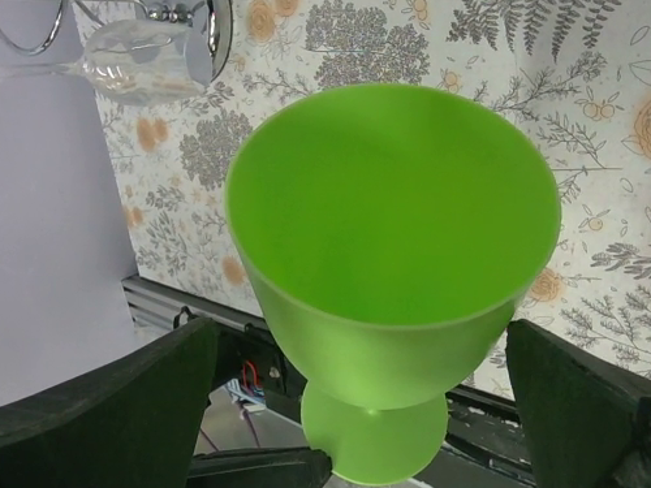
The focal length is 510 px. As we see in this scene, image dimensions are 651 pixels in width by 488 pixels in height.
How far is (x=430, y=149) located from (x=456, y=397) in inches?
14.55

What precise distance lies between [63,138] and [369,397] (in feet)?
2.645

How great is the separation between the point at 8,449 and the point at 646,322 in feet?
1.245

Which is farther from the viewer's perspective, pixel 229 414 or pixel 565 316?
pixel 229 414

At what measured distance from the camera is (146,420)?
0.333 feet

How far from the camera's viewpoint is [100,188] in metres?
0.858

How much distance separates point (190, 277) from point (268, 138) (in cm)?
62.8

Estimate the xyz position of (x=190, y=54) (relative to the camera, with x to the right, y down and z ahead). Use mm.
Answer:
(-131, -186, 514)

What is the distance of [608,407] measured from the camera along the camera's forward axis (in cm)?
8.1

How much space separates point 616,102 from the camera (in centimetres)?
31.1

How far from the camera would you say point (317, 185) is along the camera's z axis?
0.548ft

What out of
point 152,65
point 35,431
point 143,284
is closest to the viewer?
point 35,431

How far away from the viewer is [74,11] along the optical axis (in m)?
0.731

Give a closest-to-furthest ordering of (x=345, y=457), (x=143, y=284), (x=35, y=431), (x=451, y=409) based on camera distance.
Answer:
(x=35, y=431), (x=345, y=457), (x=451, y=409), (x=143, y=284)

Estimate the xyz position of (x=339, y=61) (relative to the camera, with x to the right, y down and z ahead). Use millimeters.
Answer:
(12, -159, 450)

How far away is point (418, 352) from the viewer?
4.54 inches

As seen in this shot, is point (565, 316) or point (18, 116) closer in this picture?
point (565, 316)

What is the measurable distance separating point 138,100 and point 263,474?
0.339 meters

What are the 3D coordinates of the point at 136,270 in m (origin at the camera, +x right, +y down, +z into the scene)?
(-0.331, 0.046, 0.916)

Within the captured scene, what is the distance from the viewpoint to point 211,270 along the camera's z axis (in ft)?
2.291

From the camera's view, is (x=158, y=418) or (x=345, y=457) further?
(x=345, y=457)

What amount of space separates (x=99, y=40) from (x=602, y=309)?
0.438 metres

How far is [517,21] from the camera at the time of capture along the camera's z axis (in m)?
0.339
